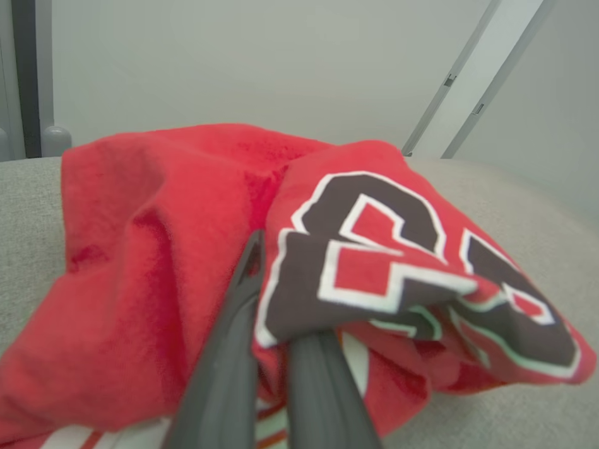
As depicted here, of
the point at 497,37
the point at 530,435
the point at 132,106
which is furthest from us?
the point at 497,37

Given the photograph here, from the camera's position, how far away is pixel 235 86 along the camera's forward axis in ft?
1.940

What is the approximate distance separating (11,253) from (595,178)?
1.140 metres

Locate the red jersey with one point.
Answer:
[377, 250]

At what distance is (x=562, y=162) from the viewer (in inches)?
35.44

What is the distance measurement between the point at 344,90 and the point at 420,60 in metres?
0.305

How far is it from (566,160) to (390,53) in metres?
0.578

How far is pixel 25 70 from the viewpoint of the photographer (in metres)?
0.371

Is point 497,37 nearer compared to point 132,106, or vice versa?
point 132,106

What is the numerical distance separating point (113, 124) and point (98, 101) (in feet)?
0.146

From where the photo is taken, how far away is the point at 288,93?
0.687 m

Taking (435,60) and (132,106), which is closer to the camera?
(132,106)

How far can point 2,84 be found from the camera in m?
0.363

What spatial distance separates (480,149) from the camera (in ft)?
3.562

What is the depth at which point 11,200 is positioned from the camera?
17.3 cm

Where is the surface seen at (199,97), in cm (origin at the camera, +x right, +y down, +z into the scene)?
(-18.7, -23.6, 55.7)

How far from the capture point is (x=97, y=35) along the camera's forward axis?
0.400 m

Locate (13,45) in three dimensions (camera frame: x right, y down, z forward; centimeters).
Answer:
(-36.4, -23.0, 34.8)
